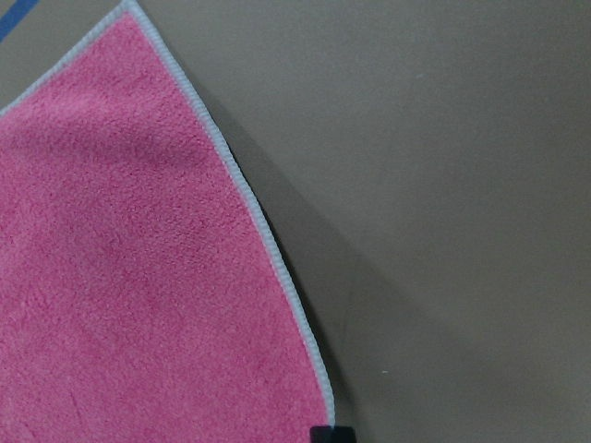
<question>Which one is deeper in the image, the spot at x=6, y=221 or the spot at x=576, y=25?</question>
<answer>spot at x=6, y=221</answer>
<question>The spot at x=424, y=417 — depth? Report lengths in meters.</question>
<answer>0.193</answer>
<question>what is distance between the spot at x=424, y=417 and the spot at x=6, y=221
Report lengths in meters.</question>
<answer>0.244</answer>
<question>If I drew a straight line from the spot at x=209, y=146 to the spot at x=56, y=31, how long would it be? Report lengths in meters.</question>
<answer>0.111</answer>
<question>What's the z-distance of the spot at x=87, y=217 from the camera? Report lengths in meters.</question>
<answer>0.226</answer>
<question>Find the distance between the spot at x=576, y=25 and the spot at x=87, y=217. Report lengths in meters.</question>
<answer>0.243</answer>
